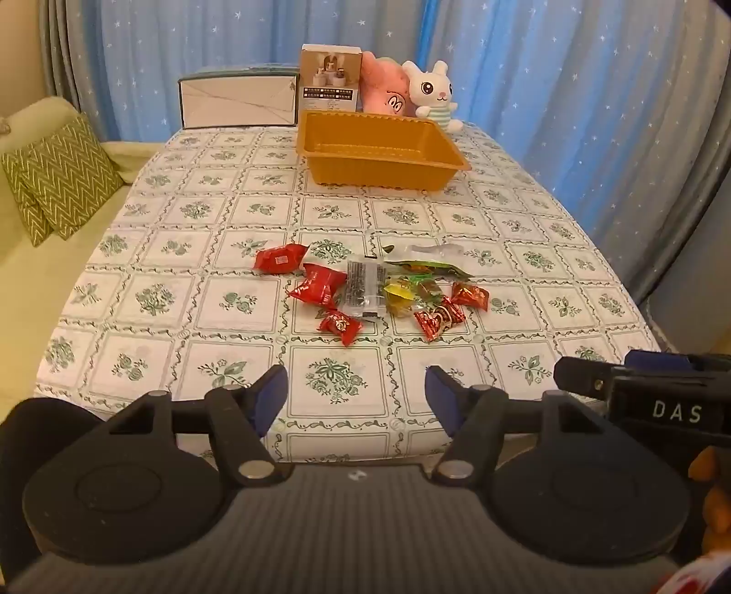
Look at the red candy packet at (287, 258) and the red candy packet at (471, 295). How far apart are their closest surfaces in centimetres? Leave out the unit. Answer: 17.3
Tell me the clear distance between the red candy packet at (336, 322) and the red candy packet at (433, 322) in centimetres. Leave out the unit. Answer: 5.6
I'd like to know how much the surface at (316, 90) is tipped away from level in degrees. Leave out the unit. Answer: 89
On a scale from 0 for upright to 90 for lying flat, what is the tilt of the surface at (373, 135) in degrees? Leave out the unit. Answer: 8
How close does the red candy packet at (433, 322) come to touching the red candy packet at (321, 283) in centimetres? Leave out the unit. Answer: 8.0
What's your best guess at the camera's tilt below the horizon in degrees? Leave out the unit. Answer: 47
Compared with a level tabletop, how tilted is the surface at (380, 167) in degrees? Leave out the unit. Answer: 69
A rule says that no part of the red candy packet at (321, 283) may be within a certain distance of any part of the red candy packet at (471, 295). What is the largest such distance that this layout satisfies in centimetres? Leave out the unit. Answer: 12.2
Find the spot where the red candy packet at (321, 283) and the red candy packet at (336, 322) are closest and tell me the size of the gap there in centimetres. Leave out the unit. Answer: 1.2
